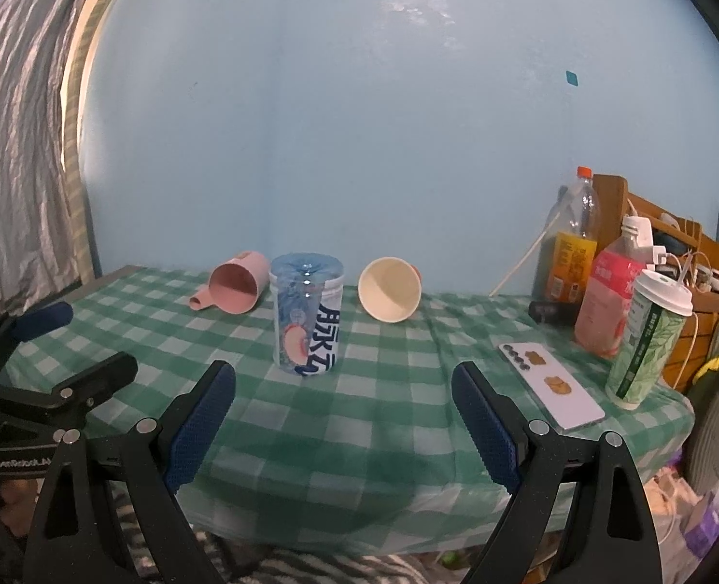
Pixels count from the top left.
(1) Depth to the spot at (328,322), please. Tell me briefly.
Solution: Around 26.4cm.
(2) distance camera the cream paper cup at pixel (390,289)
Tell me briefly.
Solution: About 45.2cm from the camera.
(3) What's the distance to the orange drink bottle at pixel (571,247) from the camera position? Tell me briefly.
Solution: The orange drink bottle at pixel (571,247) sits about 40.9cm away.
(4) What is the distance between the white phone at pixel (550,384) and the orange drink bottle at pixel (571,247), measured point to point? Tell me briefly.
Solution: They're about 27.6cm apart.
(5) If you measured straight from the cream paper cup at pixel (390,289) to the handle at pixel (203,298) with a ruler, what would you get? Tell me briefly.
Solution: Around 27.6cm, point to point.
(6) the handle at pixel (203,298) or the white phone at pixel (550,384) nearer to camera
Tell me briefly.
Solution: The white phone is nearer.
